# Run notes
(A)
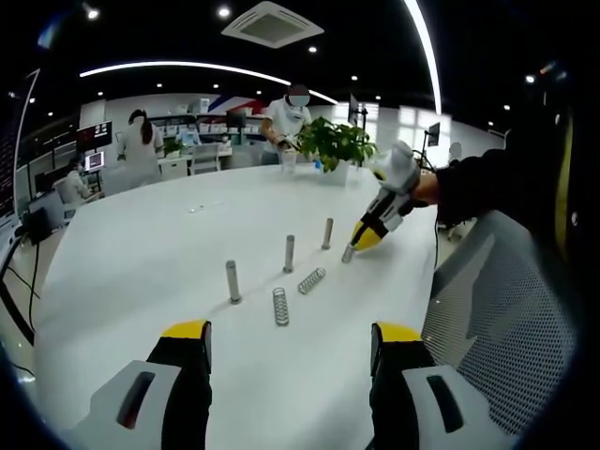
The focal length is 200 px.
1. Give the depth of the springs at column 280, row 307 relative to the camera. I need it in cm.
22.6
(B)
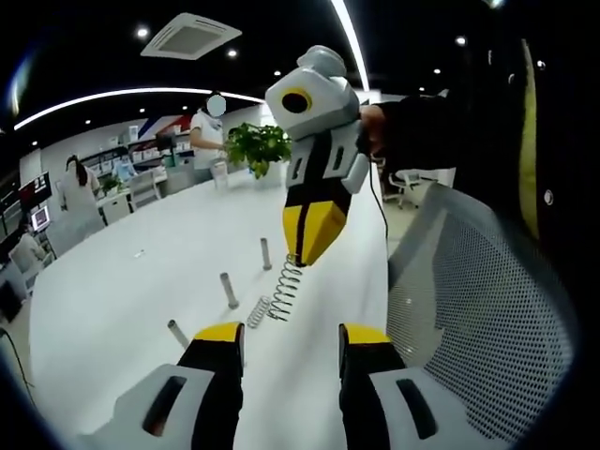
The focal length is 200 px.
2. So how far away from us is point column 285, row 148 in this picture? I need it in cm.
83.3
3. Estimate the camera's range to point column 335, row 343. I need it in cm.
20.4
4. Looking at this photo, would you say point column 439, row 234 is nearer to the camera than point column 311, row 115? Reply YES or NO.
NO
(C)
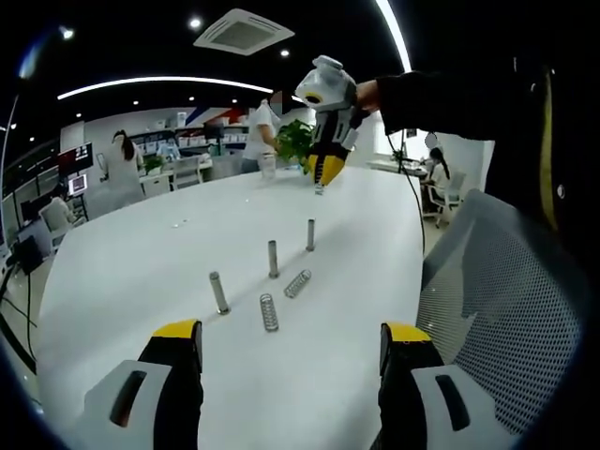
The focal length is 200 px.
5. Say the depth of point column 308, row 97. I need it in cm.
25.0
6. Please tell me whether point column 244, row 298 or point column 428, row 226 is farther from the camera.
point column 428, row 226
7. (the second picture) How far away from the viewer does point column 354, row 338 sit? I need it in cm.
8.8
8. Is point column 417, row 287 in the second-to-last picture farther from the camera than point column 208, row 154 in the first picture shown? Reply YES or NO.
NO
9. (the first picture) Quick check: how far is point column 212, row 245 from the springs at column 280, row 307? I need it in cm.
20.0
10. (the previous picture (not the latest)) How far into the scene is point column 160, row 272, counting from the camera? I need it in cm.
34.6
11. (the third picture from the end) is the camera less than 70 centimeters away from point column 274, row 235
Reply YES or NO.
YES
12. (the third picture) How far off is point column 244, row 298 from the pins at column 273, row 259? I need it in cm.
7.0
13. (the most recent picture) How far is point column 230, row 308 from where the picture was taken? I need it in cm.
23.0
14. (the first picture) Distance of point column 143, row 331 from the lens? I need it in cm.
15.8
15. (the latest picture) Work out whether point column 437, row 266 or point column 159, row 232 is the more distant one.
point column 159, row 232
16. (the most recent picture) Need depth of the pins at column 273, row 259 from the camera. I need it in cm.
28.2
